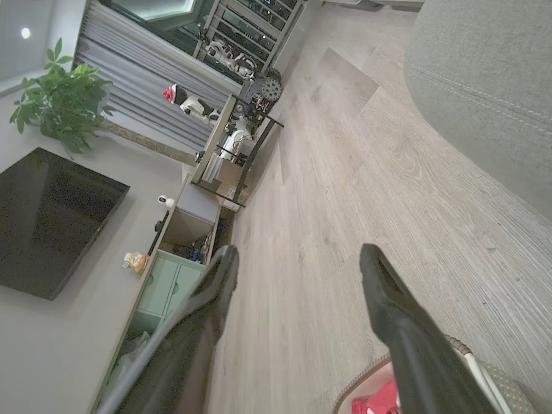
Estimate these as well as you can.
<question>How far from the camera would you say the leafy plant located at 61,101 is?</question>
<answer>3.28m</answer>
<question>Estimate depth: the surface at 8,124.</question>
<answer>2.84m</answer>
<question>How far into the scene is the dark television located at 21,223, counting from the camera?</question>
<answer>2.11m</answer>
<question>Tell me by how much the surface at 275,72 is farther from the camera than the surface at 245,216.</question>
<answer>1.11m</answer>
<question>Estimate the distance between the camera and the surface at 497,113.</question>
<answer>0.25m</answer>
